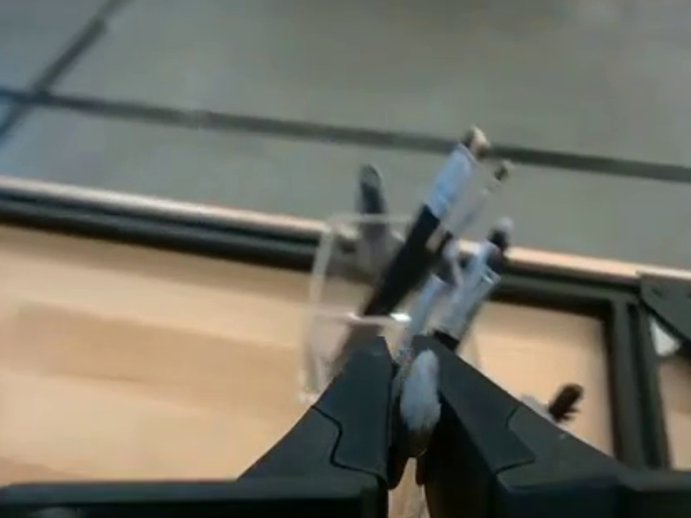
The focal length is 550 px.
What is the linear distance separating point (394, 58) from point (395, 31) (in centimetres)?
17.5

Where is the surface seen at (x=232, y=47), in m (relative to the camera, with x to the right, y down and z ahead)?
(-0.407, -0.764, 2.005)

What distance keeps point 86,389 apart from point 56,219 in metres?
0.121

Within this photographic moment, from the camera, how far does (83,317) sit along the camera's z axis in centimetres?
32.7

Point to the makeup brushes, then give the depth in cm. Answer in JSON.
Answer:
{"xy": [431, 226], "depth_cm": 24.5}

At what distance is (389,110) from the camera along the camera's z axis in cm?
177.1

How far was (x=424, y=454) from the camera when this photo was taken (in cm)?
8.9

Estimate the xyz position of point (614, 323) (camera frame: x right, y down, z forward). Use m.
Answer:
(0.149, 0.036, 0.298)

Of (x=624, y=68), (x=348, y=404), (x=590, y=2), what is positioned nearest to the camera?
(x=348, y=404)

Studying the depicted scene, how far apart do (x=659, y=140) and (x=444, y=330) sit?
69.87 inches

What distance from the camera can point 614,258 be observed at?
54.67 inches

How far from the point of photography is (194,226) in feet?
1.157

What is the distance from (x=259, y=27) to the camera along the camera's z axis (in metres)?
2.087

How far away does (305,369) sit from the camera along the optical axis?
0.989 ft

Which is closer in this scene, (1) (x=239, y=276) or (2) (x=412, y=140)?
(1) (x=239, y=276)

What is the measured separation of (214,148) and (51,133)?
53.4 cm

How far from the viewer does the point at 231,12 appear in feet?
7.060

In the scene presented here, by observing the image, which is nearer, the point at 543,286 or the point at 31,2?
the point at 543,286
